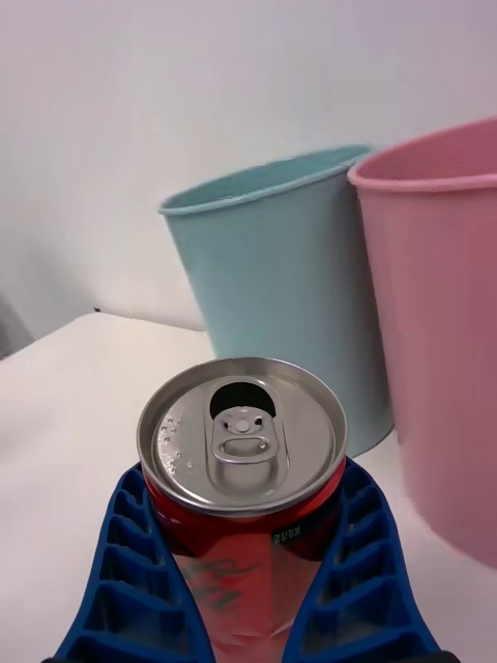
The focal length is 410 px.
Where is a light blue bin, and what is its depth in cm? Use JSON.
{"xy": [289, 259], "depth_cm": 24.7}
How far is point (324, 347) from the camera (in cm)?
28.0
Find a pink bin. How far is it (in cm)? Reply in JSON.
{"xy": [430, 224], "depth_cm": 15.3}
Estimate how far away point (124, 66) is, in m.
0.453
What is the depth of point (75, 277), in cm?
84.8
